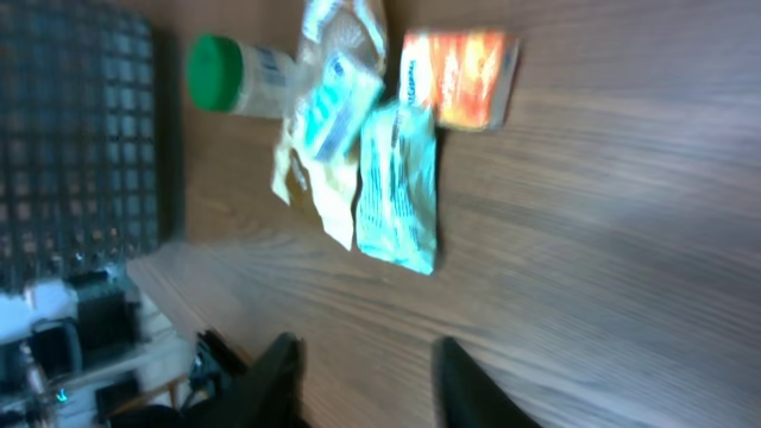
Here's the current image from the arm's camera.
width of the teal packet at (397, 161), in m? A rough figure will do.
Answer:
0.05 m
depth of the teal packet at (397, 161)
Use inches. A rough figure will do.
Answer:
10 in
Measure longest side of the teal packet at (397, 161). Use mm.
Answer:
118 mm
